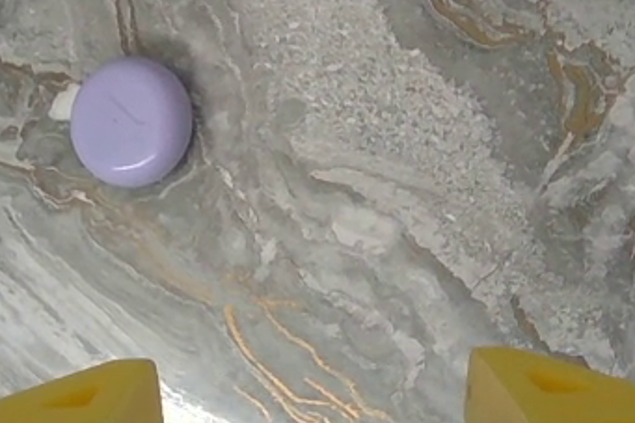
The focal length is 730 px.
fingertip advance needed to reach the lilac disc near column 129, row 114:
0.175 m
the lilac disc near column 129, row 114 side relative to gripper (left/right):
left
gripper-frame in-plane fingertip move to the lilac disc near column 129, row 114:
left: 0.065 m, down: 0.045 m
